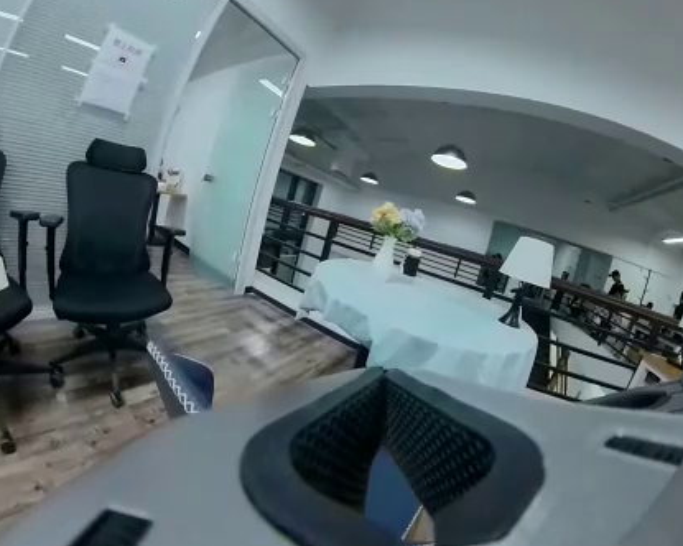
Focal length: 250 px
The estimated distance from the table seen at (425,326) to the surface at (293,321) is 1.67 meters.
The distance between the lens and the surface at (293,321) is 2.18 meters.
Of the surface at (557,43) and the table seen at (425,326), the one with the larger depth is the surface at (557,43).
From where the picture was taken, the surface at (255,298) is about 2.40 meters away.
